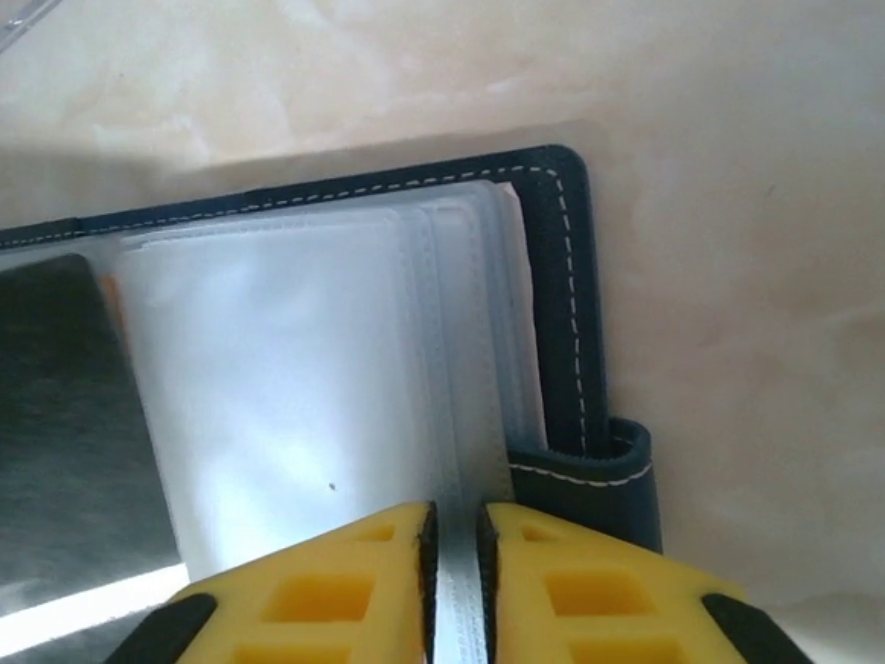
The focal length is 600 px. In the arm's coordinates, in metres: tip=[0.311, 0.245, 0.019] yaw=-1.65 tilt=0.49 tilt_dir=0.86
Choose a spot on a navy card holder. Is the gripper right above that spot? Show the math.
Navy card holder: at (556, 284)
Spot straight below the gripper: (461, 531)
Error right in the image ≈ 0.014 m
Error up in the image ≈ 0.039 m
Image right, in the arm's axes = (cos(yaw), sin(yaw)) = (cos(-1.65), sin(-1.65)) = (-0.079, -0.997)
Image up, in the arm's axes = (-sin(yaw), cos(yaw)) = (0.997, -0.079)
Move = error right × image right + error up × image up = 0.014 × (-0.079, -0.997) + 0.039 × (0.997, -0.079) = (0.038, -0.017) m
Target = tip + move = (0.311, 0.245) + (0.038, -0.017) = (0.349, 0.228) m
Distance to move = √(0.038² + (-0.017)²) = 0.042 m
Lined up (within 0.02 m)? 0.042 ≥ 0.02, so no
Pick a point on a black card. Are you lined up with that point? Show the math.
Black card: at (38, 405)
Spot straight below the gripper: (461, 531)
Error right in the image ≈ -0.097 m
Error up in the image ≈ 0.008 m
Image right, in the arm's axes = (cos(yaw), sin(yaw)) = (cos(-1.65), sin(-1.65)) = (-0.079, -0.997)
Image up, in the arm's axes = (-sin(yaw), cos(yaw)) = (0.997, -0.079)
Move = error right × image right + error up × image up = -0.097 × (-0.079, -0.997) + 0.008 × (0.997, -0.079) = (0.016, 0.096) m
Target = tip + move = (0.311, 0.245) + (0.016, 0.096) = (0.327, 0.341) m
Distance to move = √(0.016² + 0.096²) = 0.097 m
Lined up (within 0.02 m)? 0.097 ≥ 0.02, so no
